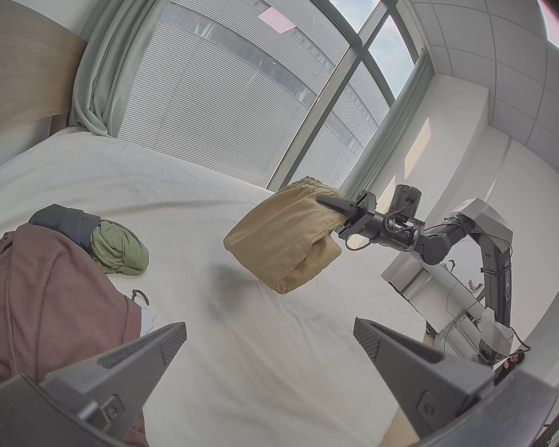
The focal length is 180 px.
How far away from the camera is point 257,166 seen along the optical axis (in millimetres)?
1497

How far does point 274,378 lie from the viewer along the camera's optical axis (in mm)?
244

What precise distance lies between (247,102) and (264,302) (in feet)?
4.33

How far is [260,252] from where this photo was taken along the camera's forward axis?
0.878 ft

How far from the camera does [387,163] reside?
6.536 feet

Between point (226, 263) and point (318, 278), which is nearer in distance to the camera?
point (226, 263)

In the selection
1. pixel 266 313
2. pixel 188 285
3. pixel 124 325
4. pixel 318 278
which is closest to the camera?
pixel 124 325

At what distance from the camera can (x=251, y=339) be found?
29.5 cm

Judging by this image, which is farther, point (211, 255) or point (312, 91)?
point (312, 91)

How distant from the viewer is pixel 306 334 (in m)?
0.38

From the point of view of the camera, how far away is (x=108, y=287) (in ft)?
0.61

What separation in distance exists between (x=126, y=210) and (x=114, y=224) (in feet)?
0.41

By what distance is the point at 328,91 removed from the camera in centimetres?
133.5

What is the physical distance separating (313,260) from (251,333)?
196 millimetres

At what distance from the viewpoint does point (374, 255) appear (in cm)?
195.2

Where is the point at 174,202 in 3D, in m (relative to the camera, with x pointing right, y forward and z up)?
(-0.345, 0.538, 0.075)

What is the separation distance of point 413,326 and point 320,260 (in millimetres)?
914

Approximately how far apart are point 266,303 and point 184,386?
0.835ft

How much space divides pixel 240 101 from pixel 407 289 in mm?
2852

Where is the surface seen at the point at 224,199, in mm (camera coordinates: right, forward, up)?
(-253, 802, 115)

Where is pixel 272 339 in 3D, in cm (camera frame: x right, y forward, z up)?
(-1.2, 31.8, -23.1)

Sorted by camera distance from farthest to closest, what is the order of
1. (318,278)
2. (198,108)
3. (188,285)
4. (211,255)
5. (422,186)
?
1. (422,186)
2. (198,108)
3. (318,278)
4. (211,255)
5. (188,285)

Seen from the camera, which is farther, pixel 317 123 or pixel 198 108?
pixel 317 123
